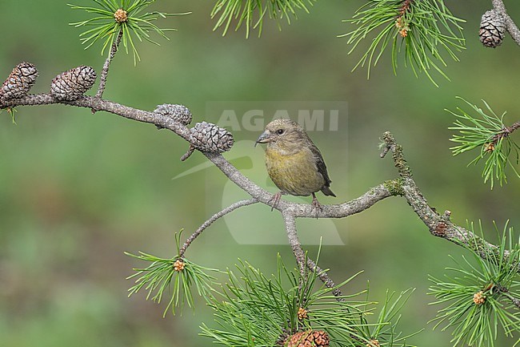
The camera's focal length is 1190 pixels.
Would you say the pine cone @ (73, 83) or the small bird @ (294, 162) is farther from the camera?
The small bird.

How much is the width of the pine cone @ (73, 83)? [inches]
1.3 in.

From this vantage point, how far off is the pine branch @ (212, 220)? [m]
1.382 m.

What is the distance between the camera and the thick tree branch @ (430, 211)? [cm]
139.7 cm.

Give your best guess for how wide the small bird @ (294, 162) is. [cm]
7.9 cm.

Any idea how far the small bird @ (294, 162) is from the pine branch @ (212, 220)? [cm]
30.3 cm.

